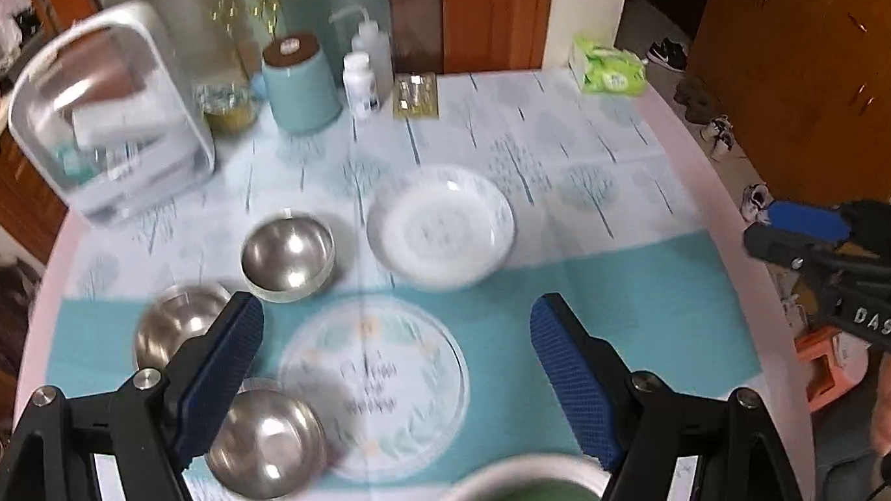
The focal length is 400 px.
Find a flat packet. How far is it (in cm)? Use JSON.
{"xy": [416, 97], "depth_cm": 65.6}
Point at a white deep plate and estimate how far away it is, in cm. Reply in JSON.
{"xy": [439, 227], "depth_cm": 50.1}
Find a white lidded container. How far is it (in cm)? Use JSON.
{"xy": [116, 117], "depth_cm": 45.6}
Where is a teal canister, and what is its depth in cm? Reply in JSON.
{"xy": [301, 84], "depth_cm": 56.2}
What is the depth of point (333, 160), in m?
0.590
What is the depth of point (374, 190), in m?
0.548
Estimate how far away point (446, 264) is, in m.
0.468
